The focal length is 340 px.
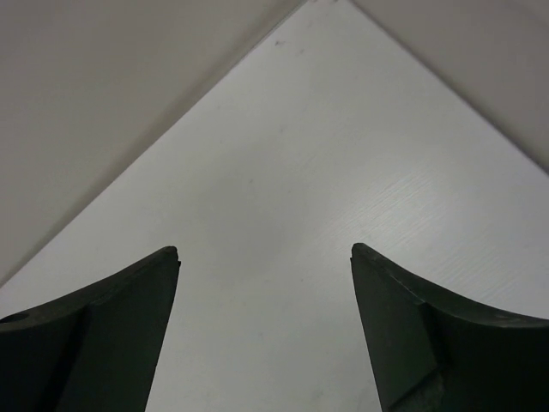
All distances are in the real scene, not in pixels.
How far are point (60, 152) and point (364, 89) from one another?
0.432m

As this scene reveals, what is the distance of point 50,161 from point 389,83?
1.577 ft

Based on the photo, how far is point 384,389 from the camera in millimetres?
106

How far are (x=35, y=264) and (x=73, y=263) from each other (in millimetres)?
95

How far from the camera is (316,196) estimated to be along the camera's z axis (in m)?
0.440

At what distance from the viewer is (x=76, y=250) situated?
57.5 centimetres

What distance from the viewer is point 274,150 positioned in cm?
47.6

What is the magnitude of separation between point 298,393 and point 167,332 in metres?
0.203

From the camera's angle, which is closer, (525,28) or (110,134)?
(525,28)

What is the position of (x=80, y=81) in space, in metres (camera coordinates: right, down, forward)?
(-0.242, -0.157, 0.414)

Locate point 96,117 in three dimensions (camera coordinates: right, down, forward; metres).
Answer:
(-0.250, -0.127, 0.467)

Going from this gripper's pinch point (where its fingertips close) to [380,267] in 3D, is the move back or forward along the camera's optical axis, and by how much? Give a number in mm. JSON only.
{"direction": "back", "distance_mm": 38}

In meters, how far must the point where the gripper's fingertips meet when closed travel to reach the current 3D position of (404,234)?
0.287

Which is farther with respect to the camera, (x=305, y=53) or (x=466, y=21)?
(x=305, y=53)

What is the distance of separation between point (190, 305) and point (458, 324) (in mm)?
455

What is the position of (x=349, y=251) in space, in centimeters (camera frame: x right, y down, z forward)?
(8.9, 5.2, 41.2)

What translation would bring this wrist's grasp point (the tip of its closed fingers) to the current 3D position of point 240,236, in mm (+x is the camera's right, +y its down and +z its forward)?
(-44, 19, 320)

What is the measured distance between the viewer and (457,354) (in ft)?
0.204

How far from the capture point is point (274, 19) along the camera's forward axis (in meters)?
0.511

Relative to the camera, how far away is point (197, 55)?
48.2 cm

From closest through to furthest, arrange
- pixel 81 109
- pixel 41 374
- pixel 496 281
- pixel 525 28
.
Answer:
pixel 41 374
pixel 525 28
pixel 496 281
pixel 81 109

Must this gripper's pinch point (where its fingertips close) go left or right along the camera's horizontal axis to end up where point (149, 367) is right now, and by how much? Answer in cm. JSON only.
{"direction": "left", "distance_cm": 3.8}

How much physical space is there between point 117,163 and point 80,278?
20.2 cm

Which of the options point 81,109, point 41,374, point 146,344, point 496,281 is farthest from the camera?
point 81,109

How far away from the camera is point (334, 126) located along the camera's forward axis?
451 mm

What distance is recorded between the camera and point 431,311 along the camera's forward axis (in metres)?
0.076

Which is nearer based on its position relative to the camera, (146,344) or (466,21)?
(146,344)
